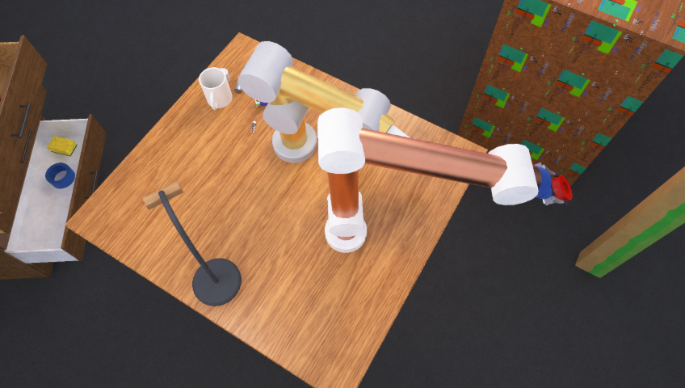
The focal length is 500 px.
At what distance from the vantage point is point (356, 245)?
1.400m

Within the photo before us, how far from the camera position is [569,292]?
2151 millimetres

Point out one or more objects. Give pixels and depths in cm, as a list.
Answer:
- mug [219, 93]: 158.9 cm

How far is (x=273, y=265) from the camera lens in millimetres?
1412

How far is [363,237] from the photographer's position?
4.623 ft

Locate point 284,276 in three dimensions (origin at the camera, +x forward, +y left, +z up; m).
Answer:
(1.397, 0.160, -0.230)

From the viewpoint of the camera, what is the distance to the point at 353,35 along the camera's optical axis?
2802mm

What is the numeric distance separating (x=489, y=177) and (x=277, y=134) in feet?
2.459

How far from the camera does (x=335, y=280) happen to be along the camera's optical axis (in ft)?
4.565

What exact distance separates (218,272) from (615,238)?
57.16 inches

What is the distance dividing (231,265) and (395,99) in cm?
150.8

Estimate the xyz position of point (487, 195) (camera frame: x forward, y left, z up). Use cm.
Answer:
(235.8, -67.9, -0.6)

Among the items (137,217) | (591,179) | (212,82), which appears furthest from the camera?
(591,179)

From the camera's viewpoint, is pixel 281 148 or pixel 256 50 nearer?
pixel 256 50

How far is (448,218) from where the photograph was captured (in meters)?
1.469

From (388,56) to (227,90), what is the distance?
1347 millimetres

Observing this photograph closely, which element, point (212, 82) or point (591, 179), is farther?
point (591, 179)

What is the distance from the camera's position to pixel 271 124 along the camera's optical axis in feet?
4.645
